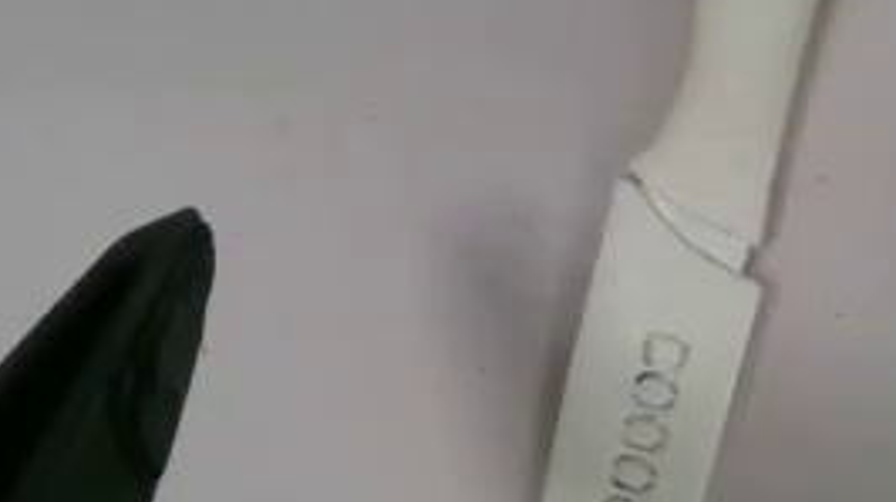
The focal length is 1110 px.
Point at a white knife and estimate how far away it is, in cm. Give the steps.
Pixel: (675, 294)
Edges: (608, 229), (745, 263)
Apparent size = sqrt((745 - 608)**2 + (263 - 229)**2) = 141 px
Actual size ~ 2.2 cm
Distance from the camera = focal length * actual size / apparent size = 1110 * 2.2 / 141 = 17.3 cm
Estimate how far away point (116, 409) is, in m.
0.10
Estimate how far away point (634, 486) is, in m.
0.18
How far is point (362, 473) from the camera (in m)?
0.19
